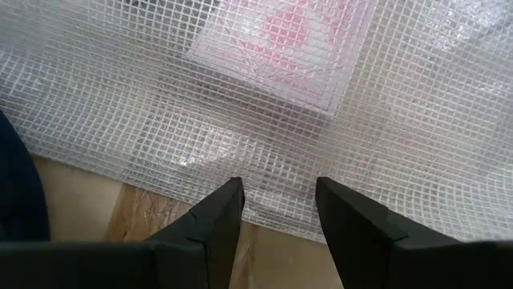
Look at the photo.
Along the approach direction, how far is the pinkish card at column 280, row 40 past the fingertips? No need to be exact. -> 4 centimetres
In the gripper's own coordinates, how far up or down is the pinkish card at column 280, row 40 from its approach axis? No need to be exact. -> 6 centimetres up
